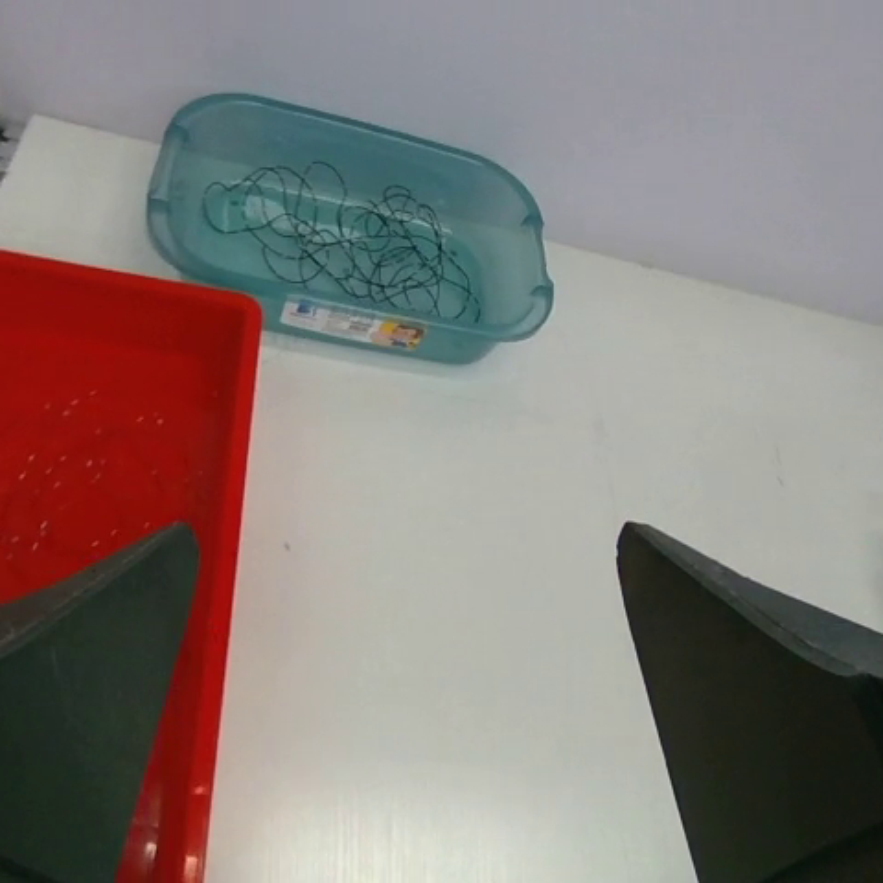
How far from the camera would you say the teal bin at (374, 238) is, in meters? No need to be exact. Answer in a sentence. The distance between the lens and the teal bin at (374, 238) is 0.76m.
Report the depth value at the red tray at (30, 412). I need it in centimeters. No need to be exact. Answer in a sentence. Relative to the camera, the red tray at (30, 412) sits at a depth of 55cm.
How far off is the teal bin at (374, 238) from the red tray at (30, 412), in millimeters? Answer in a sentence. Going straight from the red tray at (30, 412) to the teal bin at (374, 238) covers 384mm.
